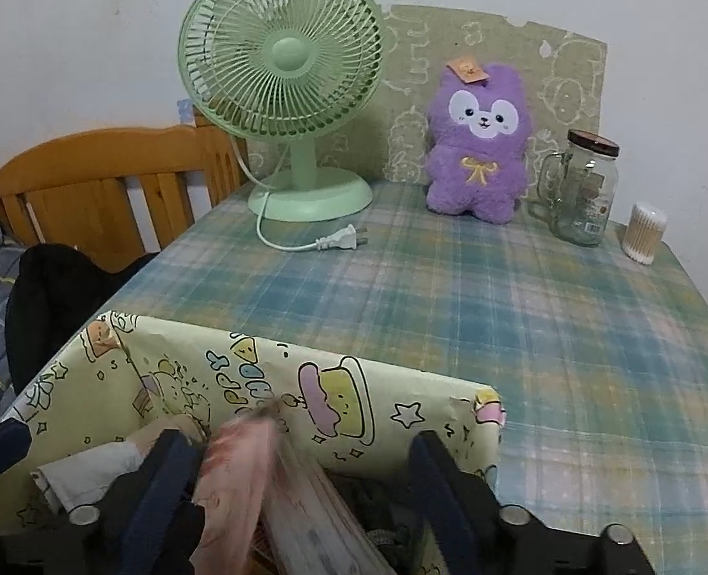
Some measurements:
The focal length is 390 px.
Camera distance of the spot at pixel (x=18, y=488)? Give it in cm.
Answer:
10.8 cm
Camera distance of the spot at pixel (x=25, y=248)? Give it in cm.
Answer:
77.5 cm
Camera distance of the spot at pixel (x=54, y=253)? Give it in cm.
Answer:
61.4 cm
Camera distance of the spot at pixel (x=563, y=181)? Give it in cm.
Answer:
43.8 cm
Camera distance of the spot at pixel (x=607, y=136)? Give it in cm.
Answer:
46.7 cm
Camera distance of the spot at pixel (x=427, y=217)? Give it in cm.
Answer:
49.1 cm
